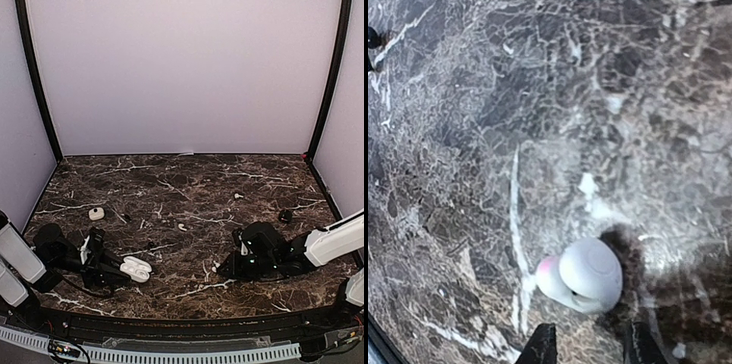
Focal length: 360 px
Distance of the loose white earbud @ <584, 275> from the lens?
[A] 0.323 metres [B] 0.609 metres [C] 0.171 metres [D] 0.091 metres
D
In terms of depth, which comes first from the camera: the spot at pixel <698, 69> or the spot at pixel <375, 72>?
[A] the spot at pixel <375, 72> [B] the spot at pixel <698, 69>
B
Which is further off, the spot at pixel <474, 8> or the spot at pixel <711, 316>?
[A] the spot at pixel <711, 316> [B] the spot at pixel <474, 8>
B
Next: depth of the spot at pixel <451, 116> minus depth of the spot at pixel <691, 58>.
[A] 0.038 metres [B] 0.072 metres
B
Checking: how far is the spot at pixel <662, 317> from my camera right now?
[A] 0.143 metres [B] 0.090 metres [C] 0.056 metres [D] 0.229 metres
B
